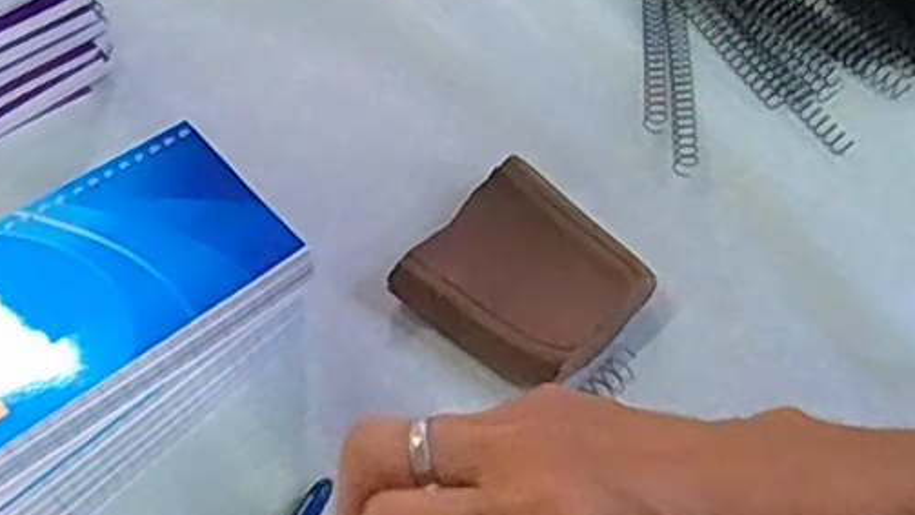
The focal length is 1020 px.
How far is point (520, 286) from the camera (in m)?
0.44
